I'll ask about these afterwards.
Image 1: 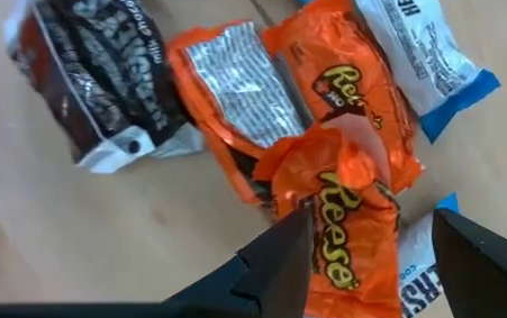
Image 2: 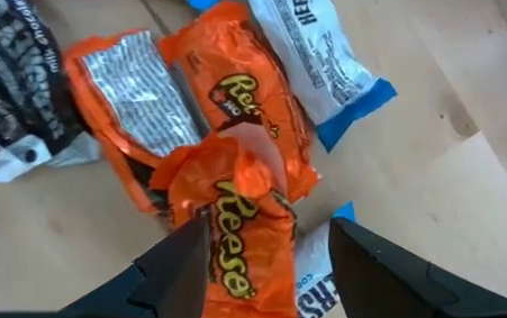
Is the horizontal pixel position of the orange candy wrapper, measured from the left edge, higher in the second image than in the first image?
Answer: No
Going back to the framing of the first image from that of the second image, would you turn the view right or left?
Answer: Left
